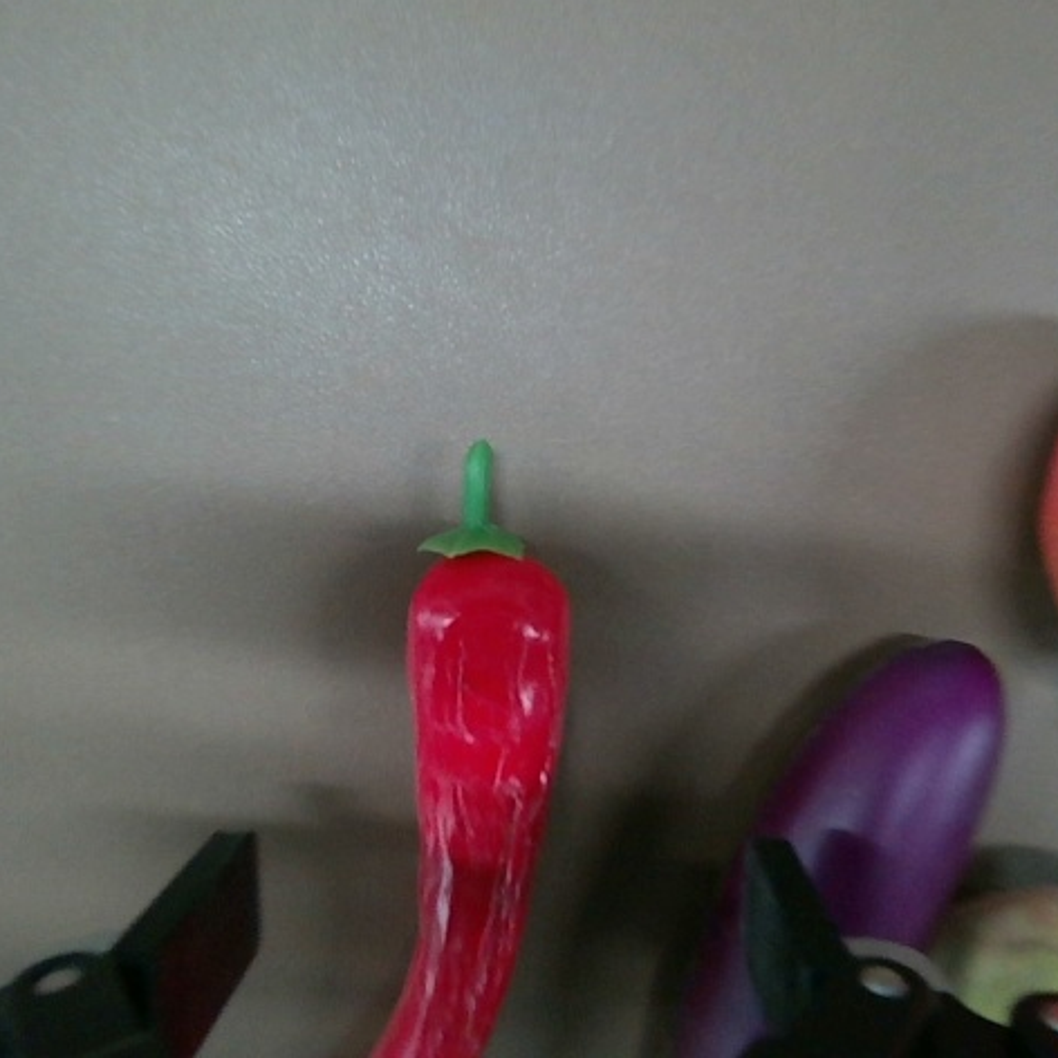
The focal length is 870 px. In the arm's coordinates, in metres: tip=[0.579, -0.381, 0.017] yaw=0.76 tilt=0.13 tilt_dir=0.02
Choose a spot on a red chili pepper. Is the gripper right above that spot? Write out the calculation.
Red chili pepper: at (485, 722)
Going straight down, the gripper lands at: (503, 852)
Offset right in the image: about -0.002 m
Offset up in the image: about 0.027 m
Image right, in the arm's axes = (cos(yaw), sin(yaw)) = (cos(0.76), sin(0.76)) = (0.725, 0.689)
Image up, in the arm's axes = (-sin(yaw), cos(yaw)) = (-0.689, 0.725)
Move = offset right * image right + offset up * image up = -0.002 * (0.725, 0.689) + 0.027 * (-0.689, 0.725) = (-0.020, 0.018) m
New position = tip + move = (0.579, -0.381) + (-0.020, 0.018) = (0.559, -0.363) m
Distance to move = sqrt((-0.020)^2 + 0.018^2) = 0.027 m
Lined up (within 0.02 m)? 0.027 >= 0.02, so no
